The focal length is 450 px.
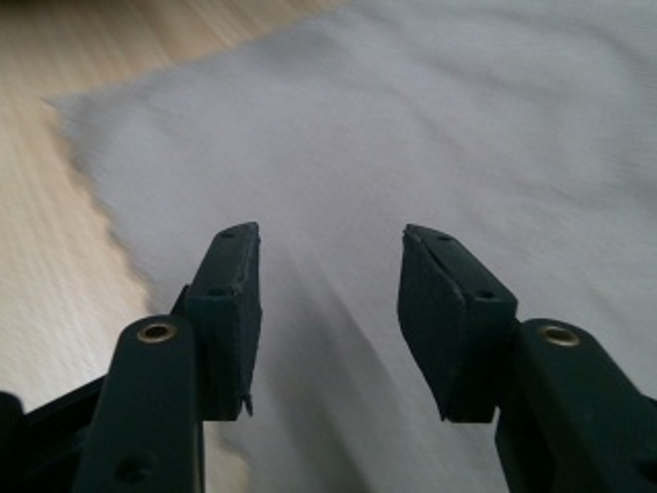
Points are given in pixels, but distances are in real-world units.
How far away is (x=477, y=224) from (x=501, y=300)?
78 millimetres

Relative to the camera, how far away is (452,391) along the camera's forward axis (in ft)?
0.24

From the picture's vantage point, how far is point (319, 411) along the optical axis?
11.5cm

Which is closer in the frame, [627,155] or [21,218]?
[21,218]

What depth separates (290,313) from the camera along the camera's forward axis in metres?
0.13

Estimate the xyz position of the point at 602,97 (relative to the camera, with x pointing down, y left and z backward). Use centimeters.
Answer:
(-5.6, -10.3, -17.6)

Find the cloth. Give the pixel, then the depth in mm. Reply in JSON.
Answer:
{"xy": [477, 132], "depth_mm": 163}

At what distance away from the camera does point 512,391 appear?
71mm

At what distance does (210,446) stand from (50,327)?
0.187 ft

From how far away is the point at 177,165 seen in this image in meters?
0.15

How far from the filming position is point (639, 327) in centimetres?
13.3

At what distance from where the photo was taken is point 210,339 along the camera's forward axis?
0.231 feet

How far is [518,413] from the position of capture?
0.07m

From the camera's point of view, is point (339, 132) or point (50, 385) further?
point (339, 132)

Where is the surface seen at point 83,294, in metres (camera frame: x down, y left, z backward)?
(0.014, 0.072, -0.125)

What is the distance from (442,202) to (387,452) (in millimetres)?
78

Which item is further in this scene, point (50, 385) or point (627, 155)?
point (627, 155)

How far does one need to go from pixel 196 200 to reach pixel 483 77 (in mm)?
120
